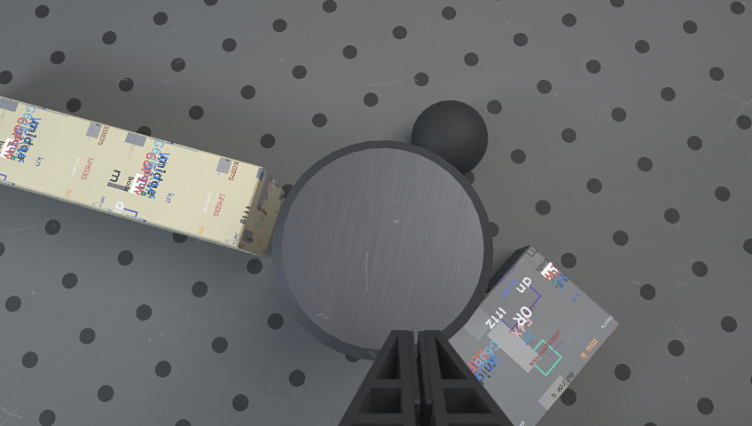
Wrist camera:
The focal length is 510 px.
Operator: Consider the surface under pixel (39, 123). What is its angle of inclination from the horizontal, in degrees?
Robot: 0 degrees
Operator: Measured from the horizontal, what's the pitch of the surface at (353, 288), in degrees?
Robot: 0 degrees
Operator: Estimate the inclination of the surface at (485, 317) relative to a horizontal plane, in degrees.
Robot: 0 degrees
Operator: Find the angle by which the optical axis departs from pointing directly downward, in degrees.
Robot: 10 degrees
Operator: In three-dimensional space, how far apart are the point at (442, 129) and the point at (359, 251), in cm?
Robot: 10.4 cm
